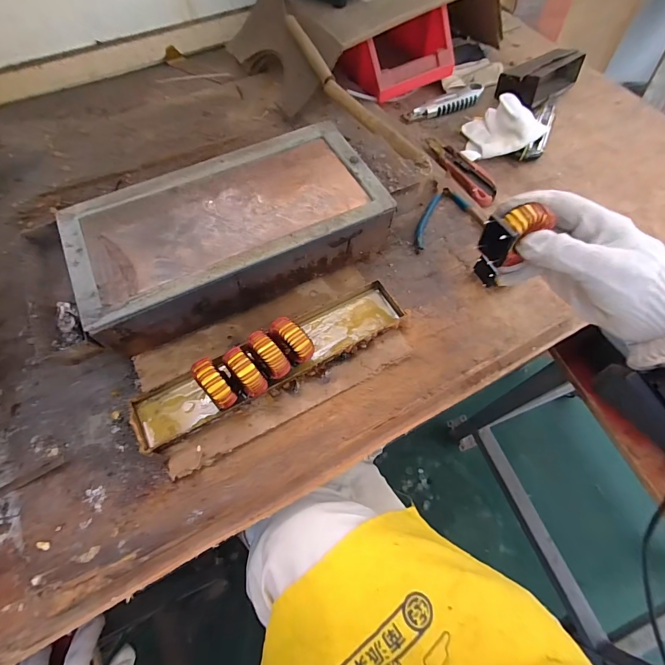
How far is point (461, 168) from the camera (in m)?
0.553
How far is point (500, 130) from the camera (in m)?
0.552
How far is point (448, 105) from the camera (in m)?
0.632
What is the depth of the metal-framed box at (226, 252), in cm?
42.8
